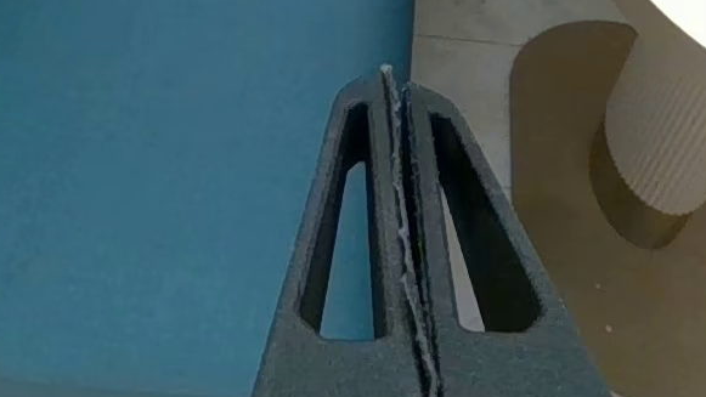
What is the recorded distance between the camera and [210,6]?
0.775 m

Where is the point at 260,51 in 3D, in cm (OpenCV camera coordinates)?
(-8.7, -14.0, 74.1)

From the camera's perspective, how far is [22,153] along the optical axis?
0.653 meters

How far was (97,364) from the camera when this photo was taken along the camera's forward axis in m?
0.558

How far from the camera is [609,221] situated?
1216 millimetres

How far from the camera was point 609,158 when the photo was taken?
1.157m

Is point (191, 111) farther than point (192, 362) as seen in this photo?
Yes

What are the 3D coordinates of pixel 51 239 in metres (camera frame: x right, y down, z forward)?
(-0.232, 0.031, 0.606)

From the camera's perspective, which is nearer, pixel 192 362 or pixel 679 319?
pixel 192 362

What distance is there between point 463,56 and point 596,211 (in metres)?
0.395

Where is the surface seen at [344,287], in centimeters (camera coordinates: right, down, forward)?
(-0.6, 6.8, 62.5)

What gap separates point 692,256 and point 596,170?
0.182 m

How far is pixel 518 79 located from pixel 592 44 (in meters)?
0.172

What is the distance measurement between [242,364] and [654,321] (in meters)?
0.746

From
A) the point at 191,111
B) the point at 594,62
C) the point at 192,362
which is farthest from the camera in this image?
the point at 594,62

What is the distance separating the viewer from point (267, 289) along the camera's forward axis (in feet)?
1.962

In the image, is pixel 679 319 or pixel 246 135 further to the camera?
pixel 679 319

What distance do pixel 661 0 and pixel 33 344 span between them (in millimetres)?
461

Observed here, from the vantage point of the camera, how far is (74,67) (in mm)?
714

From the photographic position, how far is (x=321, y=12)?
77.9 centimetres

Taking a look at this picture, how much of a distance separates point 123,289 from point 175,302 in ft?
0.133

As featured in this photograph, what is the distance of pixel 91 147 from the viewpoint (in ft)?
2.168

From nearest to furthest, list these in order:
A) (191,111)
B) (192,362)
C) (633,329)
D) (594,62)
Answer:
(192,362)
(191,111)
(633,329)
(594,62)
